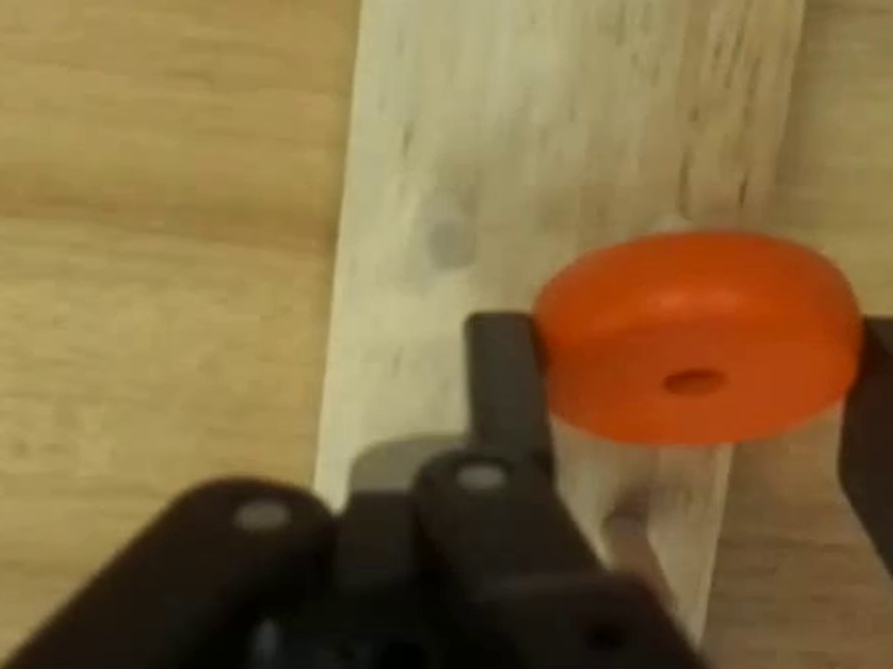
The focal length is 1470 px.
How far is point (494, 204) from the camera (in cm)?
18.6
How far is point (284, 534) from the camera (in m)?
0.115
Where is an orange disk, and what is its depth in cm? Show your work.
Location: (700, 326)
Edge pixels: (544, 350), (859, 325)
Size in the image = sqrt((859 - 544)^2 + (350 - 325)^2) = 316 px
True size ≈ 3.4 cm
Depth = focal length * true size / size in the image = 1470 * 3.4 / 316 = 15.8 cm
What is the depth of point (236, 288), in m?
0.194
